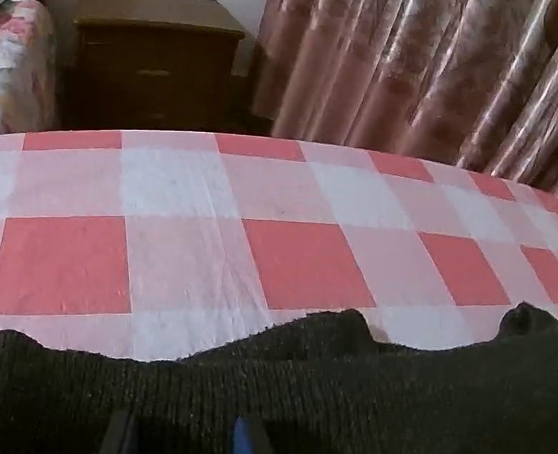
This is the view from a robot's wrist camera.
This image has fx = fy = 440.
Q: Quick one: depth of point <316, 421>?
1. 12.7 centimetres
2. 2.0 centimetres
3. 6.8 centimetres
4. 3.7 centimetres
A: 1
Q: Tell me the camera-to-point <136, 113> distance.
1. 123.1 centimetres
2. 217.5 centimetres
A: 1
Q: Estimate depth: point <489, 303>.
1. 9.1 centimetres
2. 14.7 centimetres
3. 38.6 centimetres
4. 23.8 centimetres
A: 4
